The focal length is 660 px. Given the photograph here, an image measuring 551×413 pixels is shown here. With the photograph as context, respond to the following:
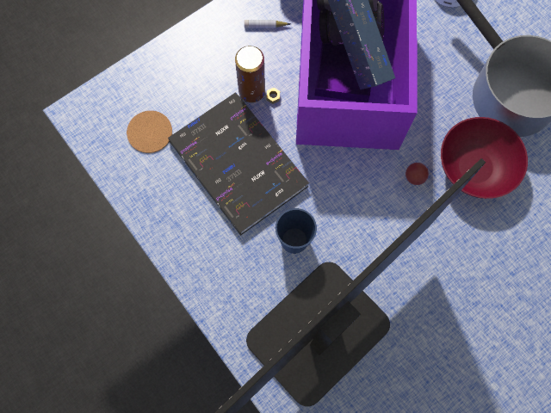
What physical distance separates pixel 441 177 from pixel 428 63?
244 millimetres

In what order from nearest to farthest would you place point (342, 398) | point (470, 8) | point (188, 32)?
point (342, 398)
point (470, 8)
point (188, 32)

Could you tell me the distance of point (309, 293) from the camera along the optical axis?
3.892 feet

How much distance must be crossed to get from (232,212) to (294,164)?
0.149 m

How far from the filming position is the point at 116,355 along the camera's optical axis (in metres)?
1.898

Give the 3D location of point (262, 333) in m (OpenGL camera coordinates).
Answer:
(-0.024, -0.224, -1.166)

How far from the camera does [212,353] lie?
6.236 feet

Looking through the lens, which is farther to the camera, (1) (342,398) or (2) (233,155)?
(2) (233,155)

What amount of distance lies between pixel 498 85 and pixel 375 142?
28.9 centimetres

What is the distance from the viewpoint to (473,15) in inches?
48.95

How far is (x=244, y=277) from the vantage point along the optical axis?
120.5 cm

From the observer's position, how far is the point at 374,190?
125.3 cm

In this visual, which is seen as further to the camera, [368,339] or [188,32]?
[188,32]

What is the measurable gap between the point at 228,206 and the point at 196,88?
26.2cm

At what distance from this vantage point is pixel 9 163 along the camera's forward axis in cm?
206.6

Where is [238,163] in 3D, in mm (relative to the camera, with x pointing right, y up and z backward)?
(-71, 82, -1245)

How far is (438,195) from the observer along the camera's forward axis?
1250 mm
